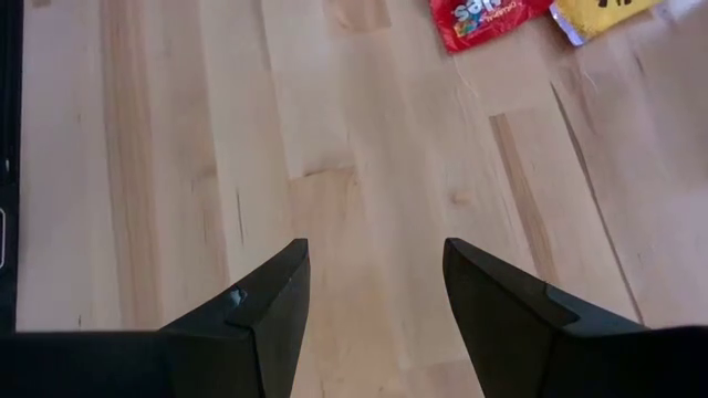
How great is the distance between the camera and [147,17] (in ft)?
0.874

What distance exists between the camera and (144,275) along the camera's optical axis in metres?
0.223

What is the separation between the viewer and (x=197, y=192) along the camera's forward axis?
232 millimetres

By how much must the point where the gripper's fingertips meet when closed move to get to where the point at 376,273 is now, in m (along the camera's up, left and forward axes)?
(-0.026, -0.004, 0.101)

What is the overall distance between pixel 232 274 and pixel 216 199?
0.049 m

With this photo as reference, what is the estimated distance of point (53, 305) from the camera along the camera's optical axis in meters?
0.223

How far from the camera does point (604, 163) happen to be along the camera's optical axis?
212mm

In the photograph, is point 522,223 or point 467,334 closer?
point 467,334

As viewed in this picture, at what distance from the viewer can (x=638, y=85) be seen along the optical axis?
22.0 cm

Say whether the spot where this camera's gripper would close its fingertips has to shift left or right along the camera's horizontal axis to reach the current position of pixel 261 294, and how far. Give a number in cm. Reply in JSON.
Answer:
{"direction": "left", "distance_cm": 2.8}

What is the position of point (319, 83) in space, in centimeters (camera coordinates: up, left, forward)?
(7.6, 2.2, 24.1)

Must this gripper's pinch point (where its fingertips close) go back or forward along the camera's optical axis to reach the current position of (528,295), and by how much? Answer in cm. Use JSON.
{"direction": "back", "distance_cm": 3.9}

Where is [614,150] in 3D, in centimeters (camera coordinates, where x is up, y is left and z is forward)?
(2.8, -15.7, 21.3)

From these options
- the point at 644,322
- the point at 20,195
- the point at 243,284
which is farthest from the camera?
the point at 20,195

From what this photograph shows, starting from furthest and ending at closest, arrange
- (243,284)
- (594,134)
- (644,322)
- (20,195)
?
1. (20,195)
2. (594,134)
3. (644,322)
4. (243,284)

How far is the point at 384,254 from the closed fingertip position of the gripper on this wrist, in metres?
0.105

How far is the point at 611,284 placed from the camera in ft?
0.646

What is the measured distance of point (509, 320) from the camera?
72 millimetres

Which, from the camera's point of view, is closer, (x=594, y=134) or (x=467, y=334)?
(x=467, y=334)

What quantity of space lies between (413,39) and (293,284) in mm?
213

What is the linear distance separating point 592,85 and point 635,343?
0.752 feet

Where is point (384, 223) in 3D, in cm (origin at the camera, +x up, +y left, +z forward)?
(-1.6, -2.0, 21.6)

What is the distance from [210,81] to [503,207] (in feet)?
0.691

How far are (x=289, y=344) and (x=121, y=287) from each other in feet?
0.641

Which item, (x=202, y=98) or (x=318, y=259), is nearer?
(x=318, y=259)

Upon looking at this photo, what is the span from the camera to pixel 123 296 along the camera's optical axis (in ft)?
0.725

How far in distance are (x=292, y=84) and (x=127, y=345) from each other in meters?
0.229
